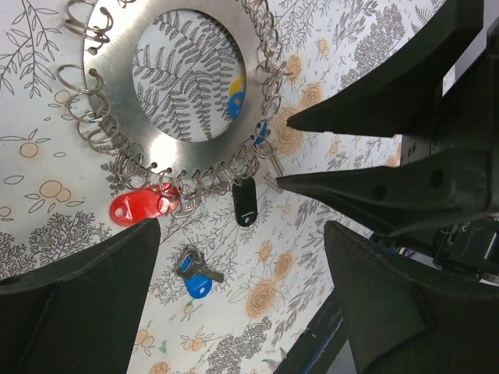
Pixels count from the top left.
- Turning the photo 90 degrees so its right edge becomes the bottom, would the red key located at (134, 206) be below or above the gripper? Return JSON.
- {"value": "above"}
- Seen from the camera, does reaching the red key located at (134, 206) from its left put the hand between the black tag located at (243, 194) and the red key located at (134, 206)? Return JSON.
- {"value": "no"}
